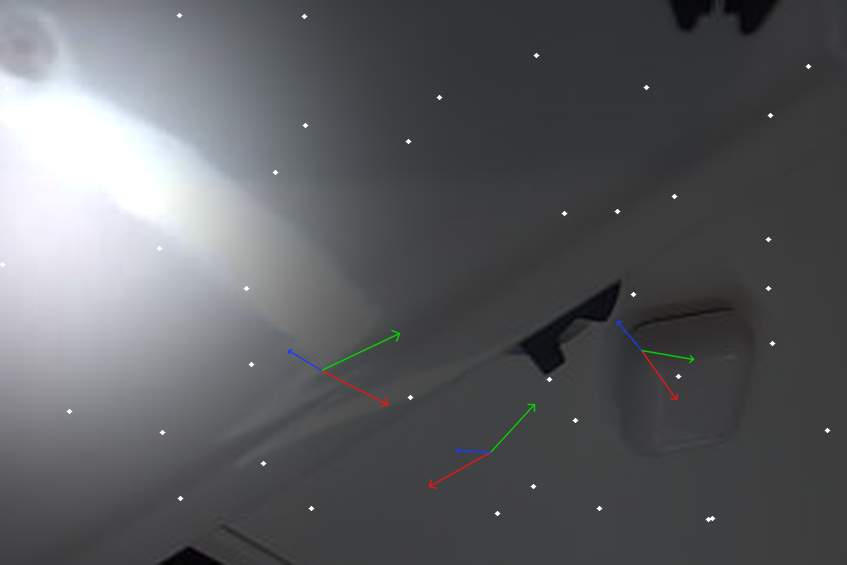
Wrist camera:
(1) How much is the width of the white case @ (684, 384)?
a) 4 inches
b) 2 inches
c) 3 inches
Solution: b
